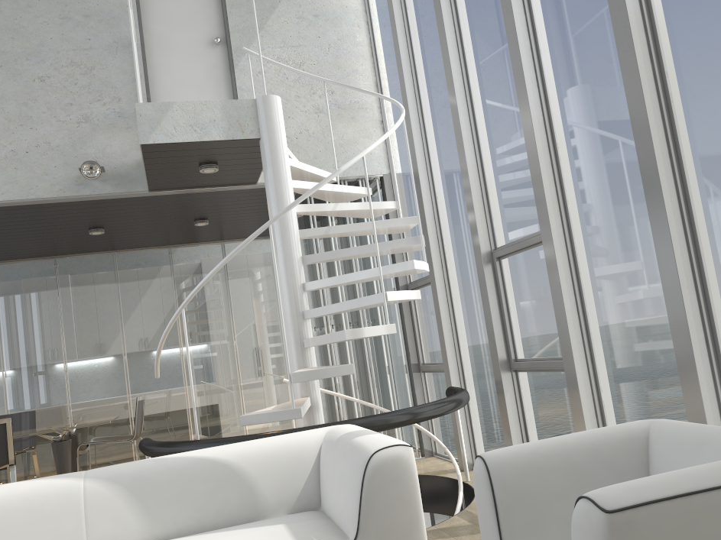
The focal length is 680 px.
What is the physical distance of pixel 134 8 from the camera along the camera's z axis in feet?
20.2

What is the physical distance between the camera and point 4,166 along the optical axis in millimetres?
5681

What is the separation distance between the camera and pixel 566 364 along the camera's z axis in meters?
3.76

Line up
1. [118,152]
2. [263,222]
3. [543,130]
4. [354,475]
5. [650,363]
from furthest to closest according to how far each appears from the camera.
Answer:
[263,222] > [118,152] > [543,130] > [650,363] > [354,475]

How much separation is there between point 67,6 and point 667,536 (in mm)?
6306

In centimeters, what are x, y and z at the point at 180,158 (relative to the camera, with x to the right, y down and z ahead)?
(-136, -85, 517)

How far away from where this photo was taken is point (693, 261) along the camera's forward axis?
2.88m

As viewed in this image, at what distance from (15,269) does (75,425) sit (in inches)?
102

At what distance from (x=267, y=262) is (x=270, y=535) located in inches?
249

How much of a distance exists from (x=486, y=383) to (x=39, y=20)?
4871 millimetres

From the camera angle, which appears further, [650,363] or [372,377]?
[372,377]

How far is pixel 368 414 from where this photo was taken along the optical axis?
20.9 feet

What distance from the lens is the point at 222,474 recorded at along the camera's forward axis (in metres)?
3.10

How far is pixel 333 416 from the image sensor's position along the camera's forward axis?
621 cm

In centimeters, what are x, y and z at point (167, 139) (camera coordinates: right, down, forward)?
(-136, -92, 480)

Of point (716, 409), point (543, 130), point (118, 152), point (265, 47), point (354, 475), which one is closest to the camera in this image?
point (354, 475)

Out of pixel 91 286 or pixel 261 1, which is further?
pixel 91 286

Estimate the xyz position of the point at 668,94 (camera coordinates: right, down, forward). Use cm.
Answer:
(135, -77, 296)

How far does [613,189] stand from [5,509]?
3.15 m

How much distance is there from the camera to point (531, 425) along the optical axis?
176 inches

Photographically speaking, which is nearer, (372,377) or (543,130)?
(543,130)

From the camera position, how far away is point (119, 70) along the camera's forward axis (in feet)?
19.8

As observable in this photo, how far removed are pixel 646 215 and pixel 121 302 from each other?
6.80 m
